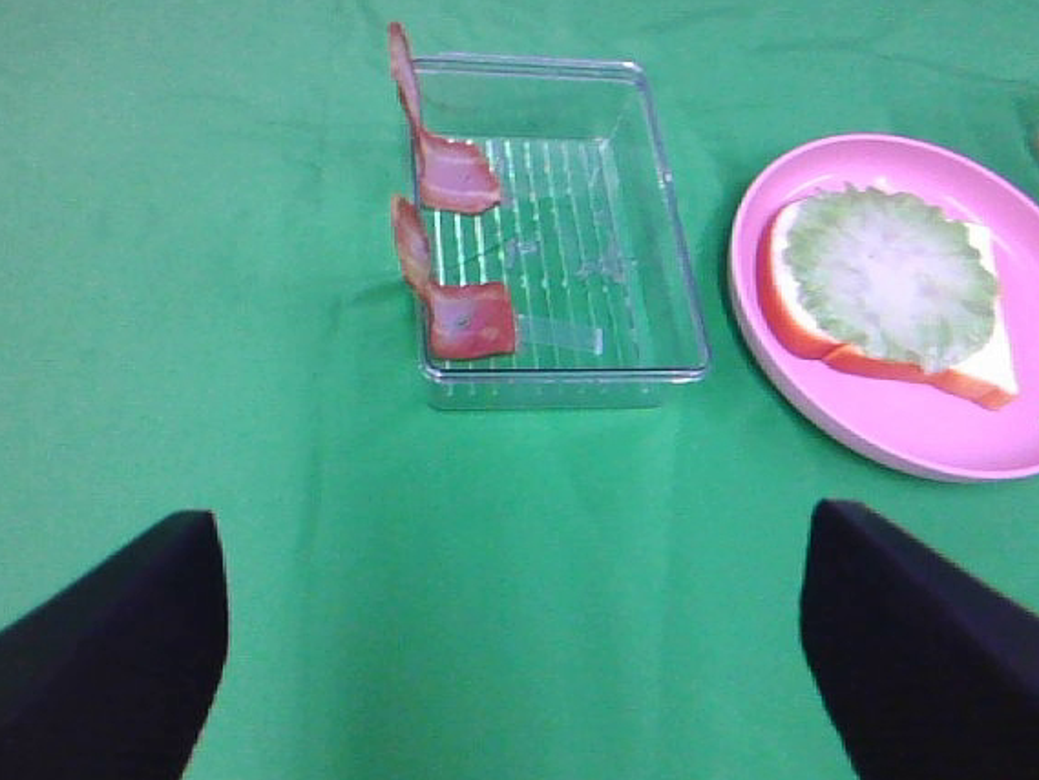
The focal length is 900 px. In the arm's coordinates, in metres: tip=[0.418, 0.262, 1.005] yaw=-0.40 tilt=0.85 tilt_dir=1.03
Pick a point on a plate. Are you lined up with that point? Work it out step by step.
Plate: at (913, 428)
Where the gripper would land, going straight down: (384, 726)
Offset right in the picture ≈ 0.260 m
Offset up in the picture ≈ 0.143 m
Picture right, in the arm's axes = (cos(yaw), sin(yaw)) = (cos(-0.40), sin(-0.40)) = (0.921, -0.389)
Picture up, in the arm's axes = (-sin(yaw), cos(yaw)) = (0.389, 0.921)
Move = offset right × picture right + offset up × picture up = 0.260 × (0.921, -0.389) + 0.143 × (0.389, 0.921) = (0.295, 0.031) m
New position = tip + move = (0.418, 0.262) + (0.295, 0.031) = (0.713, 0.293) m
Length of the move = √(0.295² + 0.031²) = 0.297 m
Lined up (within 0.02 m)? 0.297 ≥ 0.02, so no
